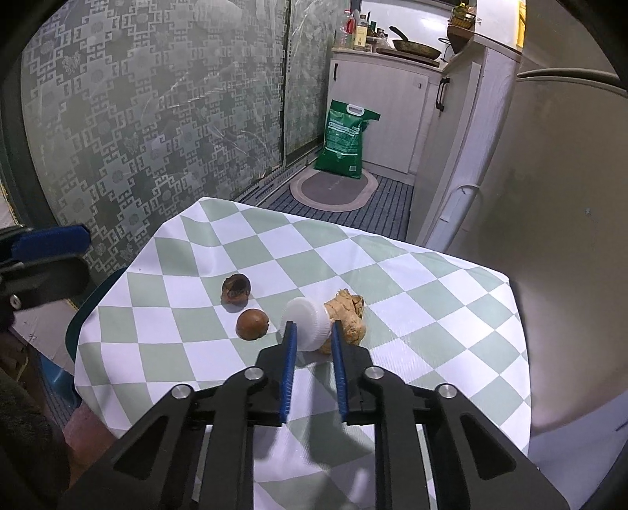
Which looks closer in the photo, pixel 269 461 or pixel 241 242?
pixel 269 461

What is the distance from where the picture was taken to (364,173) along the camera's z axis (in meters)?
1.33

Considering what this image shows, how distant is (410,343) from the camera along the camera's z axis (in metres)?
0.14

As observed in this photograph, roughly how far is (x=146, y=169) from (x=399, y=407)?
0.62 metres

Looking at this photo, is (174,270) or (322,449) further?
(174,270)

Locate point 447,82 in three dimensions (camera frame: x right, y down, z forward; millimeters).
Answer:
(441, -601, 530)

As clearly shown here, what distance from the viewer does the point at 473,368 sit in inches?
4.68

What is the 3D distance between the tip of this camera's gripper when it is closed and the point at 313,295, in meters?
0.04

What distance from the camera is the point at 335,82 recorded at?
1039 mm

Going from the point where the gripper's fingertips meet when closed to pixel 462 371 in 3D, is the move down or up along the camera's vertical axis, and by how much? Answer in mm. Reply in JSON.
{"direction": "down", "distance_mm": 30}

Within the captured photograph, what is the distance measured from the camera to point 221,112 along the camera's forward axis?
57.0cm

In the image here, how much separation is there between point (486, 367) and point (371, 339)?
0.08 meters

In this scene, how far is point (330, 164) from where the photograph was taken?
125.0 centimetres

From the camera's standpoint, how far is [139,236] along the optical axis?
48.3 cm

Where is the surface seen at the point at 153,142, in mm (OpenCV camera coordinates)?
(-371, -284, 412)

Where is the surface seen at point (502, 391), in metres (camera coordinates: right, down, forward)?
(0.121, 0.081, 0.102)

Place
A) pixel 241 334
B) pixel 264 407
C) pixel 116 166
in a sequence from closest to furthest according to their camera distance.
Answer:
pixel 264 407 → pixel 241 334 → pixel 116 166

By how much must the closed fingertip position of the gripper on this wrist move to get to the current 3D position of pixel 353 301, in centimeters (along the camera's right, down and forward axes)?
(2.3, -1.5, 1.5)

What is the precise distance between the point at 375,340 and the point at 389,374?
0.215 feet

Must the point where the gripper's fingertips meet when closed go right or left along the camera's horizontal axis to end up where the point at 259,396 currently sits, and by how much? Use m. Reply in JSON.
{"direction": "left", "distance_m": 0.019}

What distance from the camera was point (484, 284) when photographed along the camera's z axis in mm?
165

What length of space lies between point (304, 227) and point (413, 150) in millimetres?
1255

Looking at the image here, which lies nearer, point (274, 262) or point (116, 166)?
point (274, 262)

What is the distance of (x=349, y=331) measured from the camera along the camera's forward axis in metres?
0.13

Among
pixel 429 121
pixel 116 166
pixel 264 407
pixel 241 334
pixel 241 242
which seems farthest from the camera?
pixel 429 121

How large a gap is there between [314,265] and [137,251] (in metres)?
0.54

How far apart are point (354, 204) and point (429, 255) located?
3.107 ft
